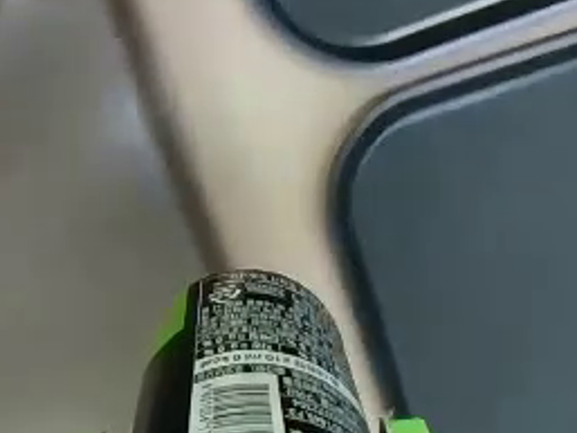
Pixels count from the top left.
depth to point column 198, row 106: 39 cm
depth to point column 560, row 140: 39 cm
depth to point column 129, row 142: 39 cm
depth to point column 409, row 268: 41 cm
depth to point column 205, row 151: 40 cm
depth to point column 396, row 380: 42 cm
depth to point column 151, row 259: 41 cm
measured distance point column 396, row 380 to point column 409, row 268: 6 cm
